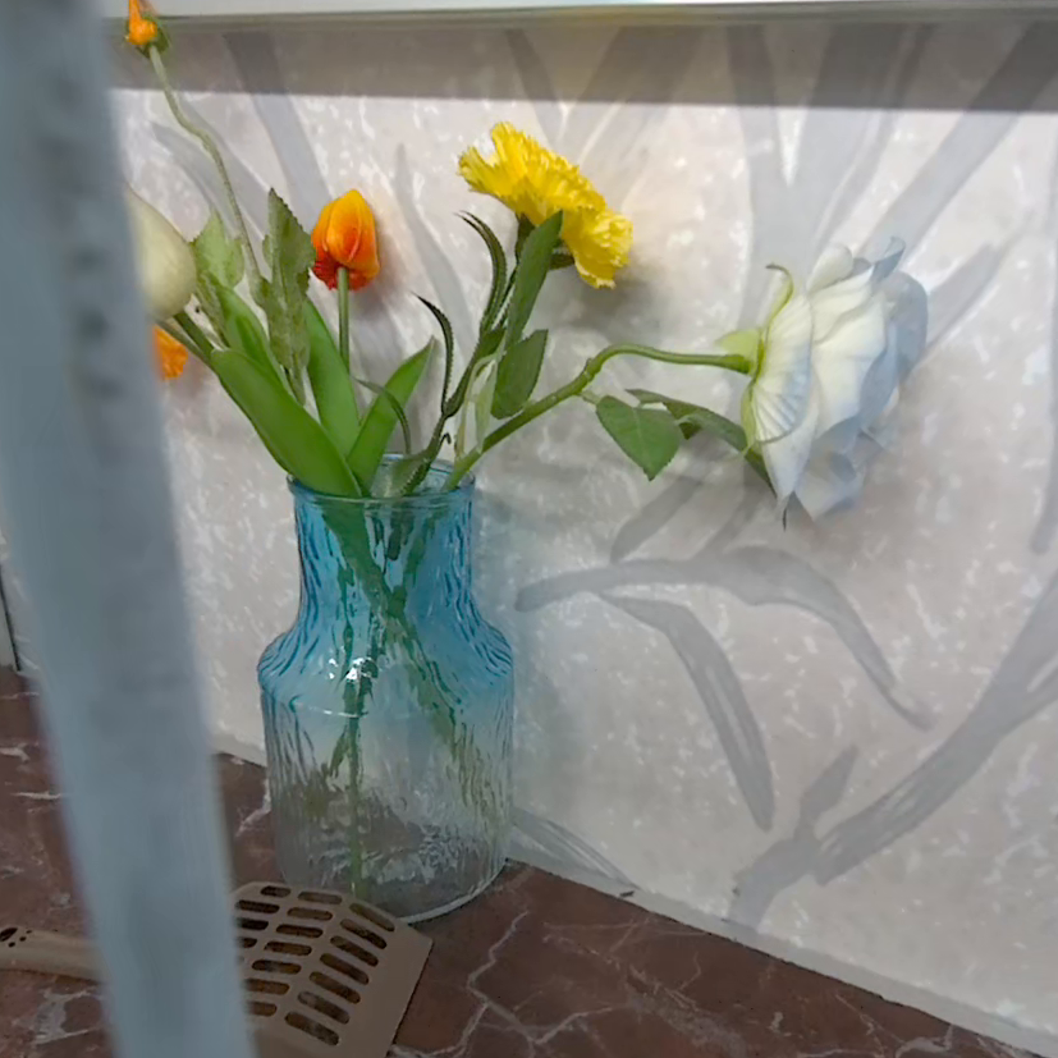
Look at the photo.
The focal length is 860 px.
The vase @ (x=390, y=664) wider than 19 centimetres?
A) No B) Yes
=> A
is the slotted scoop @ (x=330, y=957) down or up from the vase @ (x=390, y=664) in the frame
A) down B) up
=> A
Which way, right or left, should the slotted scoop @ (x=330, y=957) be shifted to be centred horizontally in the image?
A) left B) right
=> B
